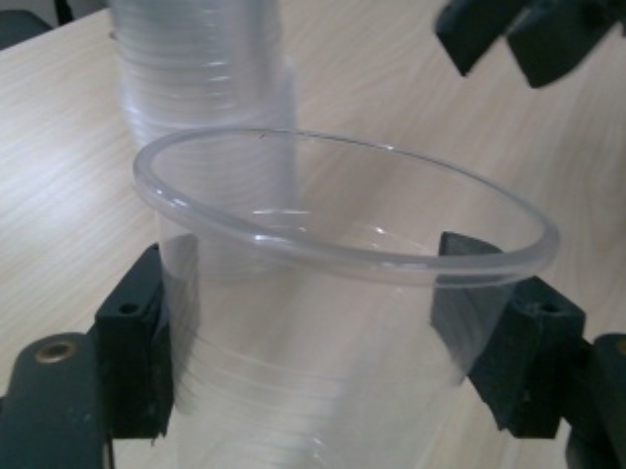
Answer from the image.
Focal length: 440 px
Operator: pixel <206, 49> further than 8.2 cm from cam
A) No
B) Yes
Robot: B) Yes
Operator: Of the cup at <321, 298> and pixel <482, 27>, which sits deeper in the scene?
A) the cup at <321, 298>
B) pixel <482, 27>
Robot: B) pixel <482, 27>
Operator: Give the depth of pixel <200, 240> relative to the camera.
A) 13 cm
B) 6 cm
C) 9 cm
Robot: B) 6 cm
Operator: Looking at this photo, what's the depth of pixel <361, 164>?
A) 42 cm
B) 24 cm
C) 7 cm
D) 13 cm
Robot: D) 13 cm
